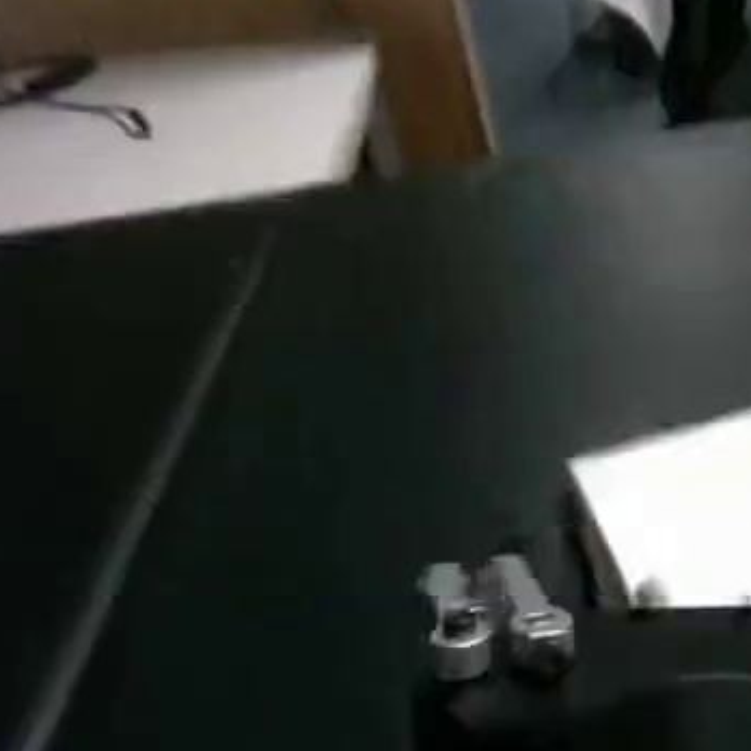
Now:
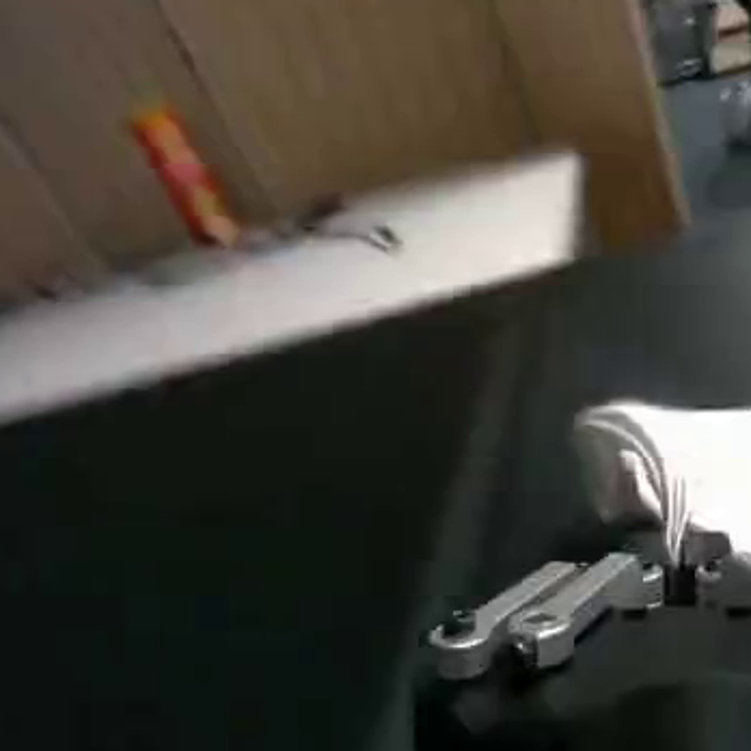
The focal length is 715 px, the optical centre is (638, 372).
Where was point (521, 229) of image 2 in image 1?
[291, 133]
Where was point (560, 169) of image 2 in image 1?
[349, 66]
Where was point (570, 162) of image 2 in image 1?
[364, 60]
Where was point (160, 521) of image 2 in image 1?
out of view
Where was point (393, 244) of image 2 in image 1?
[142, 128]
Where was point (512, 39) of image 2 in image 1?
out of view
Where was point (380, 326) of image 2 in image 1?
[109, 232]
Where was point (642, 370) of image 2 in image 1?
[369, 313]
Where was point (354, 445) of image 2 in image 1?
[55, 369]
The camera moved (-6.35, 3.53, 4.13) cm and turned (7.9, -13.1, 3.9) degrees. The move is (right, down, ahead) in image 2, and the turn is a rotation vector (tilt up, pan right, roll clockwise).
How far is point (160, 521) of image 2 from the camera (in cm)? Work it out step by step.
Same point in image 1: out of view, so can't triangulate
Depth ≈ 42.1 cm
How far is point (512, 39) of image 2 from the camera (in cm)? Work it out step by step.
Same point in image 1: out of view, so can't triangulate
Depth ≈ 123.0 cm
